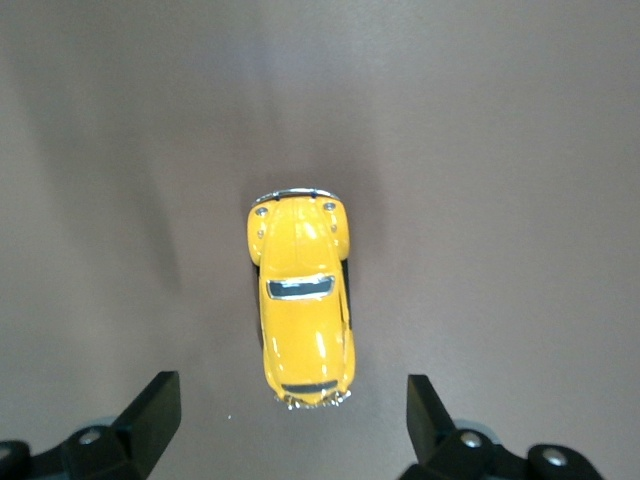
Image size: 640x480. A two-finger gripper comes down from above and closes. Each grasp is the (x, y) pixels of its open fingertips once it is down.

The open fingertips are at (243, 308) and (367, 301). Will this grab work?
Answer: Yes

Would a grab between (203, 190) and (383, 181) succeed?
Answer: No

